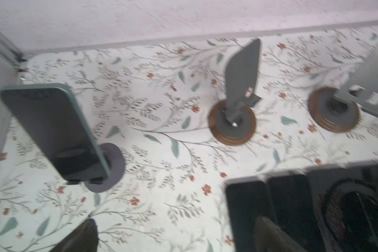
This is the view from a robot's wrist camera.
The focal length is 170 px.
**Question:** left or right to line up w/ the phone stand at 115,163?
**Answer:** left

**Question:** how far till the fingertips are even with the phone stand at 115,163
[meters] A rough figure will do. Digits only.
**Answer:** 0.20

